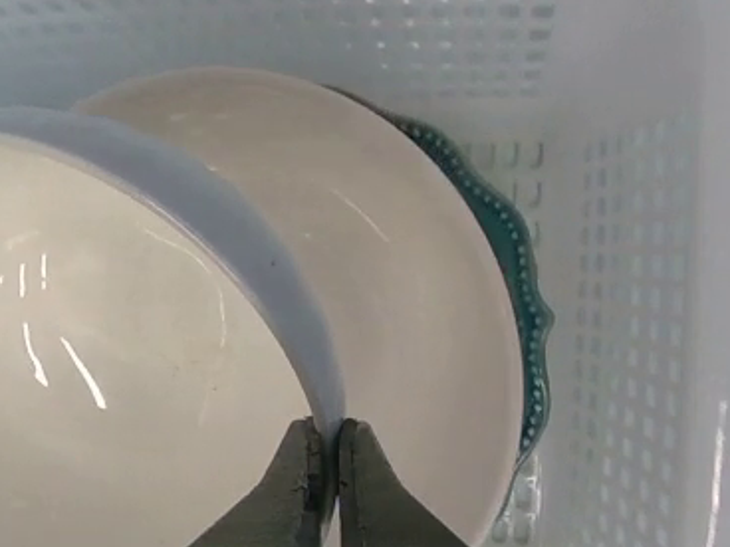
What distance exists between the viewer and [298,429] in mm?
131

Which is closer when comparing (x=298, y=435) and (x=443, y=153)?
(x=298, y=435)

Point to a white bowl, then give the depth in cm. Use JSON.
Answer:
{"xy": [12, 355], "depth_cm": 18.8}

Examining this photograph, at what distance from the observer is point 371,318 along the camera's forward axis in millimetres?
240

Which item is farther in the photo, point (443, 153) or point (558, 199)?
point (558, 199)

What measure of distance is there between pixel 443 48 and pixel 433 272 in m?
0.085

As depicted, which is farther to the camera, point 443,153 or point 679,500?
point 443,153

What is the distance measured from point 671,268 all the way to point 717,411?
0.045 m

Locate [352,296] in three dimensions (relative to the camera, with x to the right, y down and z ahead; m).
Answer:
(-0.004, 0.007, 0.240)

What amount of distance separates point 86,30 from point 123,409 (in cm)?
13.9

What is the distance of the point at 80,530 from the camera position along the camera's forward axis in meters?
0.183

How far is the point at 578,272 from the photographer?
0.994 feet

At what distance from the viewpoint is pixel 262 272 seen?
0.127m

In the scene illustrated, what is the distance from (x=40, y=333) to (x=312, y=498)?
0.116 m

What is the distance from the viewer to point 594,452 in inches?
11.20

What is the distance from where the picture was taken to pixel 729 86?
8.82 inches

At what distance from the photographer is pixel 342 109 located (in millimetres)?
219

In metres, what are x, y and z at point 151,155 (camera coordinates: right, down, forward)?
(-0.036, -0.020, 0.131)

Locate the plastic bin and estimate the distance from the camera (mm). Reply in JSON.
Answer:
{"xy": [647, 258], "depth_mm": 253}
